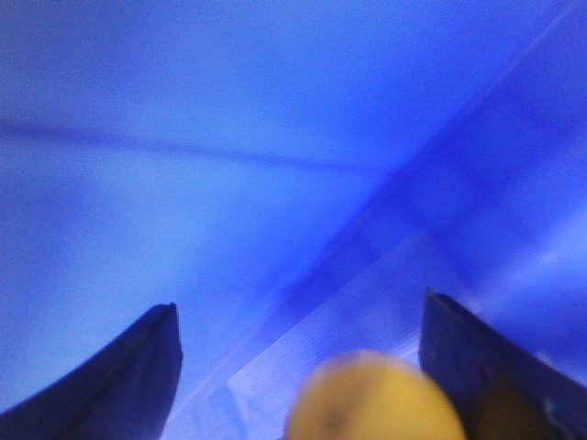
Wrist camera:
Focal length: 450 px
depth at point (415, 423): 3.6in
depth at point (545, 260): 5.0in
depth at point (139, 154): 3.9in
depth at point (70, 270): 4.7in
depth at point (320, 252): 6.9in
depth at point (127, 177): 4.0in
